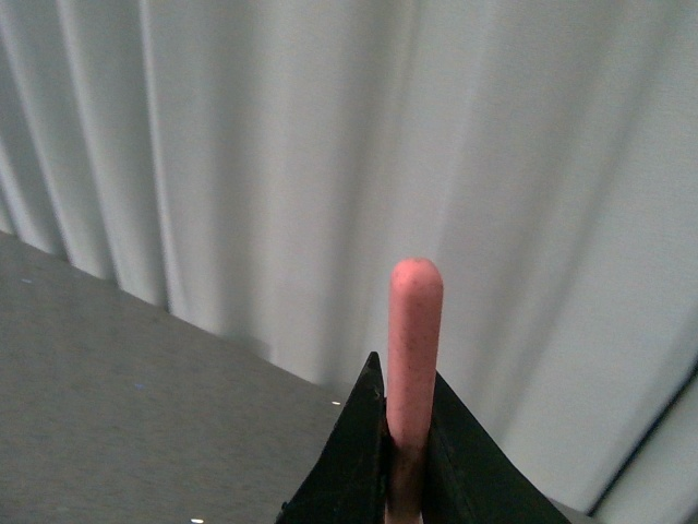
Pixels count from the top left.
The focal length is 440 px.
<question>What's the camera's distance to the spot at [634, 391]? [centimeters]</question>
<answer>approximately 41.1 cm</answer>
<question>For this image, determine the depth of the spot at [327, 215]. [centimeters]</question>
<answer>approximately 50.7 cm</answer>
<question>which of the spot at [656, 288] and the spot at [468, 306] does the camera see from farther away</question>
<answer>the spot at [468, 306]</answer>
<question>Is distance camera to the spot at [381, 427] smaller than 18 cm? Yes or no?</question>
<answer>yes</answer>
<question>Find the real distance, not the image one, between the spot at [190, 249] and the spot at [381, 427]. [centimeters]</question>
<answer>approximately 60.3 cm</answer>
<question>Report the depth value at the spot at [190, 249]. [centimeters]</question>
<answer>approximately 62.6 cm</answer>
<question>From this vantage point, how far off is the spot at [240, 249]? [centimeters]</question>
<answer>approximately 61.1 cm</answer>
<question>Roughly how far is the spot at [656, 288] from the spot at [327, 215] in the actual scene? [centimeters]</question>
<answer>approximately 32.8 cm</answer>
